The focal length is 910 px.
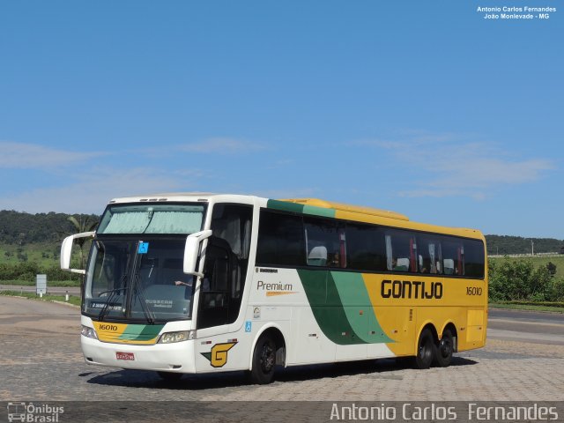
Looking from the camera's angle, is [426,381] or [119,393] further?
[426,381]

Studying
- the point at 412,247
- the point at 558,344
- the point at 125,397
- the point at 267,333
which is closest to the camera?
the point at 125,397

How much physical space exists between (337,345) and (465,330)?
6890 mm

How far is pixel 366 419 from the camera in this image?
467 inches

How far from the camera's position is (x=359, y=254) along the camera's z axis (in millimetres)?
19734

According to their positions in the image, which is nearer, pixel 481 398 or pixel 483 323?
pixel 481 398

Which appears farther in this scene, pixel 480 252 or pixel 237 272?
pixel 480 252

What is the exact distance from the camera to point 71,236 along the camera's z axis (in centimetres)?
1554

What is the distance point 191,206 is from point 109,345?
8.73 feet

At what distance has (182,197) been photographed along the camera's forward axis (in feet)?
51.1

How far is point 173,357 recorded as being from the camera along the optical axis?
1452 centimetres

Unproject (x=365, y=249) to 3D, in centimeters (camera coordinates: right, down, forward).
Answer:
(183, 84, 1995)

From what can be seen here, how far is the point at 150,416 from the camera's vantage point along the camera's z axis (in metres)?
11.7

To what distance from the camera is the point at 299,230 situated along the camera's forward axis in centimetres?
1770

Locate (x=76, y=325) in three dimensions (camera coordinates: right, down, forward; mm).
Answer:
(-8044, 4461, 35531)

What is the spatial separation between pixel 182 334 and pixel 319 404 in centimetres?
265

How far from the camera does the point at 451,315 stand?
23.7 metres

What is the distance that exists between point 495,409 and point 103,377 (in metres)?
7.45

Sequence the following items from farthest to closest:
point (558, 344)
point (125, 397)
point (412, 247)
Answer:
point (558, 344), point (412, 247), point (125, 397)

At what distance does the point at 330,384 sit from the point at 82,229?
45768mm

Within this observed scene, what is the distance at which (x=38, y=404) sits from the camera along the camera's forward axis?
1257 cm

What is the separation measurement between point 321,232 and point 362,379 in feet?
10.1

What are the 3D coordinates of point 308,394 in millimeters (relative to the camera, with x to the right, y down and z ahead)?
(437, 2975, 14789)
